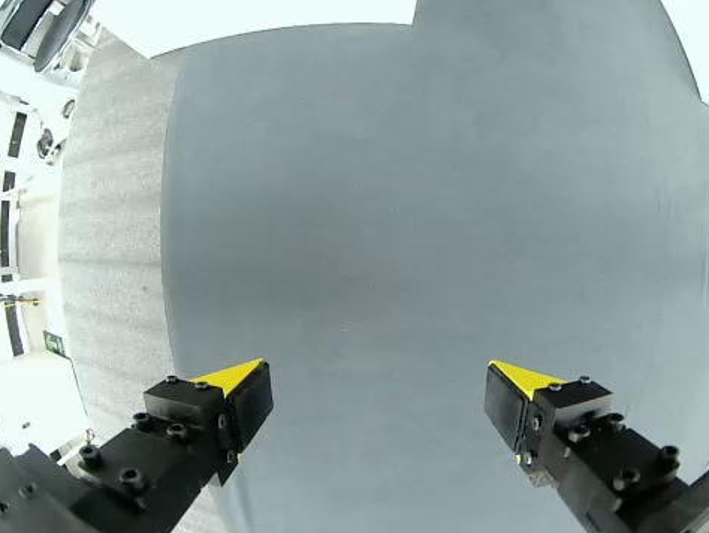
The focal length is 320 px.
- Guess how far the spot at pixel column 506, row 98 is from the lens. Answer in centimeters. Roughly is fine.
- 29 cm.
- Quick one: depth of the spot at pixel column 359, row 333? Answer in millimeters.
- 319 mm.
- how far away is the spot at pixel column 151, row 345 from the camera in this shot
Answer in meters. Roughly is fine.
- 0.46 m.
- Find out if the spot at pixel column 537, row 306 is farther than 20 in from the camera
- No.
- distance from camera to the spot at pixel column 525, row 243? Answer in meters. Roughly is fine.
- 0.30 m.
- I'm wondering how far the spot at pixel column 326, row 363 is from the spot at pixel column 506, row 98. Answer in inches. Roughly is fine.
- 14 in.
